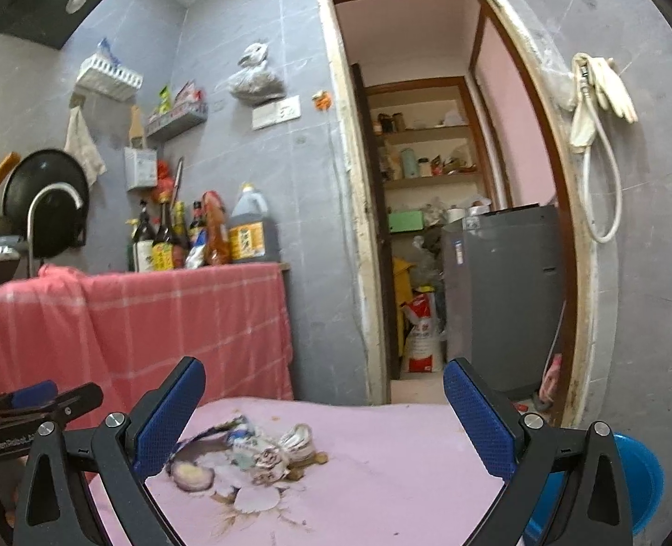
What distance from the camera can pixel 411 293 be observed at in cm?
171.5

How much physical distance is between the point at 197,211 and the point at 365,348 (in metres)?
0.698

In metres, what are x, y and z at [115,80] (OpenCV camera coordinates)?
(-0.729, -0.657, 0.576)

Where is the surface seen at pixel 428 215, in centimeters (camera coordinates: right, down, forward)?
(63.1, -38.8, 186.0)

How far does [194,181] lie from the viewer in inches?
36.41

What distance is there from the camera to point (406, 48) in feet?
5.500

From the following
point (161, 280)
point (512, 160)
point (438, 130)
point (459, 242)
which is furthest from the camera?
point (438, 130)

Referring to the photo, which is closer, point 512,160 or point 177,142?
point 177,142

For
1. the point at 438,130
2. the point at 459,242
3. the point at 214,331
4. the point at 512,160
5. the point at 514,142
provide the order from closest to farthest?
1. the point at 214,331
2. the point at 459,242
3. the point at 514,142
4. the point at 512,160
5. the point at 438,130

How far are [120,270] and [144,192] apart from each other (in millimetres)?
305

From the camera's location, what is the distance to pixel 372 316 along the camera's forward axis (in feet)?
2.650

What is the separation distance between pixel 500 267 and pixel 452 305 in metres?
0.398

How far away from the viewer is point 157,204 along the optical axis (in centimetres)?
82.6

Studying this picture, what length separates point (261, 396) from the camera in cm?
62.7

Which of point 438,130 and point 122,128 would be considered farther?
point 438,130

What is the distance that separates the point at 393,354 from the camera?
1.585m

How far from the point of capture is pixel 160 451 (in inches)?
2.40

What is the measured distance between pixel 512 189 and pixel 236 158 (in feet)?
5.358

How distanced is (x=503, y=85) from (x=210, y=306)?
1815mm

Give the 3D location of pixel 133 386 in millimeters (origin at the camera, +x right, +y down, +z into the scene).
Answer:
(-288, 164, 312)

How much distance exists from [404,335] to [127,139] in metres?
1.754

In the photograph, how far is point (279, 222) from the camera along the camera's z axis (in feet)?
2.774

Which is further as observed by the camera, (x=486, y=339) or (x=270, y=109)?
(x=486, y=339)
